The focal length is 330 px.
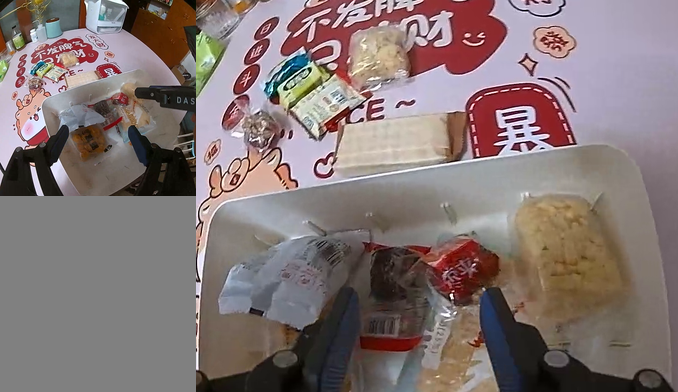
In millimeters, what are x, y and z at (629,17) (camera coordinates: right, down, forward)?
(248, -228, 323)

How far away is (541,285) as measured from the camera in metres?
0.182

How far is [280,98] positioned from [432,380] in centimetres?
36.0

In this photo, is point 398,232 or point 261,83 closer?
point 398,232

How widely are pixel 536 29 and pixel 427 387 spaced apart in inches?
14.59

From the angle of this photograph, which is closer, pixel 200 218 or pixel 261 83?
pixel 200 218

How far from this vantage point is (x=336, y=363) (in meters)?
0.078

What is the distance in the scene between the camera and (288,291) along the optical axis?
0.186 meters

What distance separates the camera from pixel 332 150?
1.083ft

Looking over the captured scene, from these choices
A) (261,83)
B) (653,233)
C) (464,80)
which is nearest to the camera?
(653,233)

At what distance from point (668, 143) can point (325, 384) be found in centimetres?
32.6

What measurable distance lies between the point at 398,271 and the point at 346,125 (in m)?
0.174

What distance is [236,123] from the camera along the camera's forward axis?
39.4 cm

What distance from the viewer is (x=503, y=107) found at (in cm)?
30.5

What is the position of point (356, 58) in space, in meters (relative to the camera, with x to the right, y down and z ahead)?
(-0.088, -0.155, 0.339)

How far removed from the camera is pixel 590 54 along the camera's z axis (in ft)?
1.022

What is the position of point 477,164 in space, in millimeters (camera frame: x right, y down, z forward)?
(24, -19, 196)

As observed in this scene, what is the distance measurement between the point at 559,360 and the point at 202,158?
0.495 m

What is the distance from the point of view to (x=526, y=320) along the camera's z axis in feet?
0.627

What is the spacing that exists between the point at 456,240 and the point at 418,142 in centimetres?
11.4

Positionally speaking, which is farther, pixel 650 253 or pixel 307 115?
pixel 307 115

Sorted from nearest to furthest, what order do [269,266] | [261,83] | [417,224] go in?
[269,266] → [417,224] → [261,83]

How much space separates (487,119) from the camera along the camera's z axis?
0.997 ft
